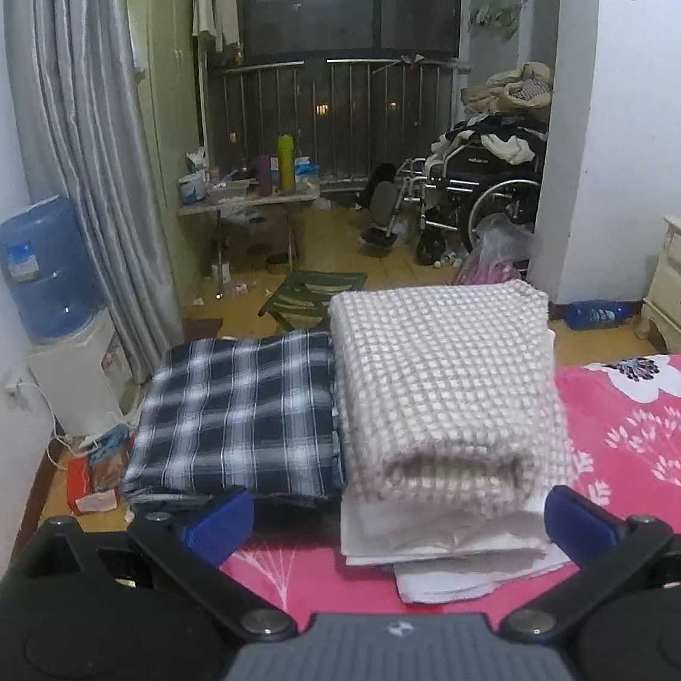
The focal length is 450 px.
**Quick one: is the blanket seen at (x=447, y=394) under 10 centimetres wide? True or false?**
false

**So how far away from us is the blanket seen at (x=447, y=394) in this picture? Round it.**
around 39 centimetres

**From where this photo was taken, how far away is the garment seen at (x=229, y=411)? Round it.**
around 45 centimetres

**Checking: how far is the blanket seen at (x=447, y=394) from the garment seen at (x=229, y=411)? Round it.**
around 23 centimetres

